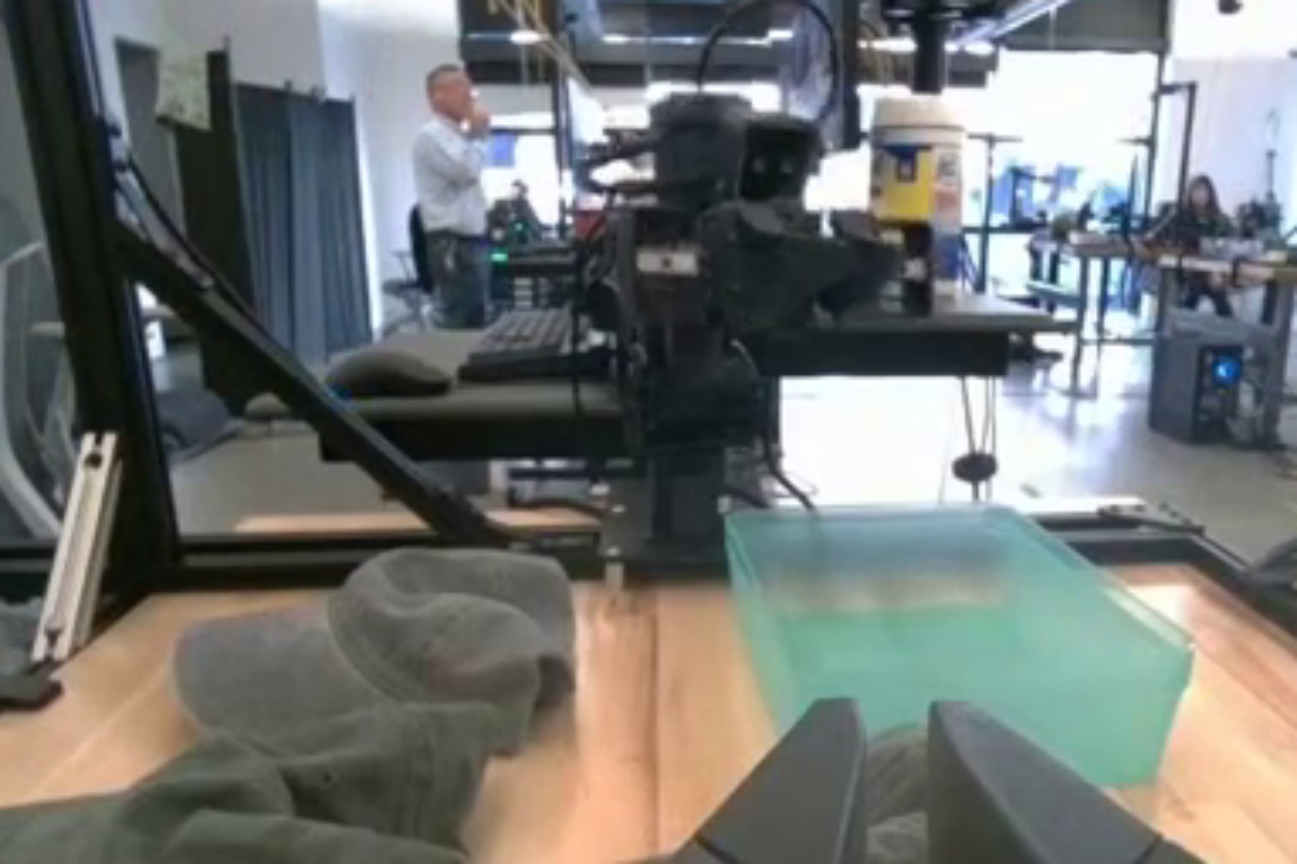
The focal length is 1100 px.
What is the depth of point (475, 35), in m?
4.477
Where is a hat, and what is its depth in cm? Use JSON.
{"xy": [441, 631], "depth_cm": 48.4}
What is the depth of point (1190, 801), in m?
0.491
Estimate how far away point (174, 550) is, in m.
0.724
